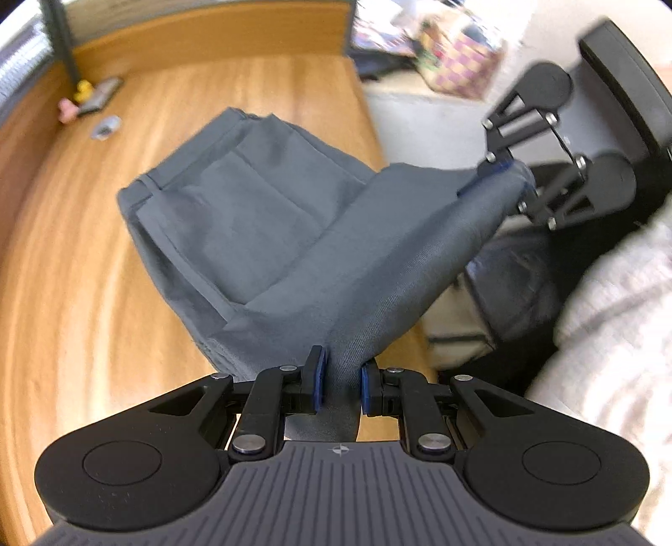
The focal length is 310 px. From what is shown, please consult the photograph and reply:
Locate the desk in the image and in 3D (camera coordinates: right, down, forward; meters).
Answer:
[84, 294], at (-0.277, 0.016, 0.260)

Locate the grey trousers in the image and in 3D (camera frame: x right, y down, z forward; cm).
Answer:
(235, 219), at (-9.7, -5.6, 28.0)

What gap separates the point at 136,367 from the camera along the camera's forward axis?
242 mm

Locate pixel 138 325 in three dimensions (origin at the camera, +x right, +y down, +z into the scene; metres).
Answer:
(-0.195, 0.044, 0.260)

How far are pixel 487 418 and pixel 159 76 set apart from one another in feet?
2.158

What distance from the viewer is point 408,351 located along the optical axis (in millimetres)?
285

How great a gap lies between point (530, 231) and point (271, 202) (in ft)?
2.253

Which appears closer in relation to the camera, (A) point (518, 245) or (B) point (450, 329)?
(A) point (518, 245)

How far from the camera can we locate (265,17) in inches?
15.23

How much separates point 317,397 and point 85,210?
1.295 ft

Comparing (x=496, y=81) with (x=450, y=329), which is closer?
(x=496, y=81)

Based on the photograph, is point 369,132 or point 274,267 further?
point 369,132

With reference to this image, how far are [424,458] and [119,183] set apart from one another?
0.424 meters

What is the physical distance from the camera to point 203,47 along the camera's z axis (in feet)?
1.355

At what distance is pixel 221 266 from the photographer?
26.0 centimetres

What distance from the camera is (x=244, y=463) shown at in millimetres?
54

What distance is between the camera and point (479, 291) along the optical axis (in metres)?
0.672

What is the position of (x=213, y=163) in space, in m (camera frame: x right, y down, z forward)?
(-0.134, -0.124, 0.302)

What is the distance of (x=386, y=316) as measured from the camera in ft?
0.452
